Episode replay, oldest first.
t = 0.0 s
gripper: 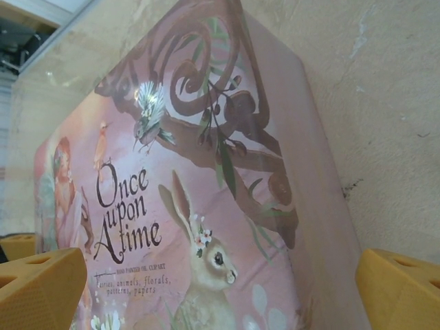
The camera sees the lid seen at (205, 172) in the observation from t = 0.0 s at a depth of 11 centimetres.
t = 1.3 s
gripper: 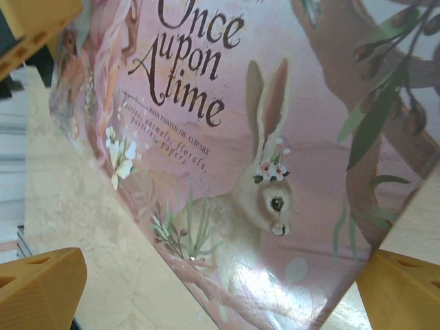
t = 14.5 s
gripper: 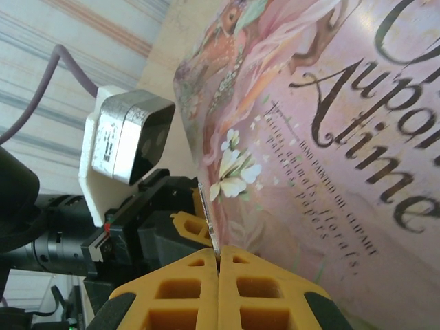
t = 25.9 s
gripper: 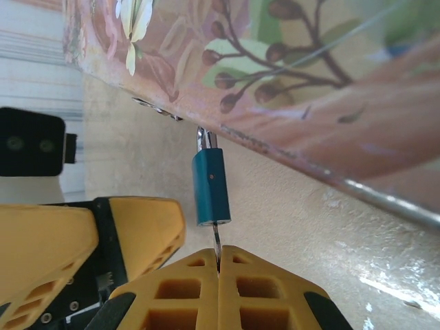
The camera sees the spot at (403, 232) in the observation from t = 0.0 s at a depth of 14 centimetres.
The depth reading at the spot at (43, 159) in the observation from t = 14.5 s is 62 centimetres.
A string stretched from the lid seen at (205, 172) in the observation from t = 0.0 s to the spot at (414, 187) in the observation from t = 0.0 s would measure 11 centimetres.
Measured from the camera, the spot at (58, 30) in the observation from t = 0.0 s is 50 centimetres away.
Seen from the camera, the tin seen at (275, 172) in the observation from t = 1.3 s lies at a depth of 9 centimetres.
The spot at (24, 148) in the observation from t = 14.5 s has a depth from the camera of 60 centimetres.
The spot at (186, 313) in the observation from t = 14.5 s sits 6 centimetres from the camera.
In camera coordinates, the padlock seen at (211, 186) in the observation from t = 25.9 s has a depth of 9 centimetres.
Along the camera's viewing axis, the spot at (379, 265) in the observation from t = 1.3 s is 8 centimetres out.
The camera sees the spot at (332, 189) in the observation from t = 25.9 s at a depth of 12 centimetres.
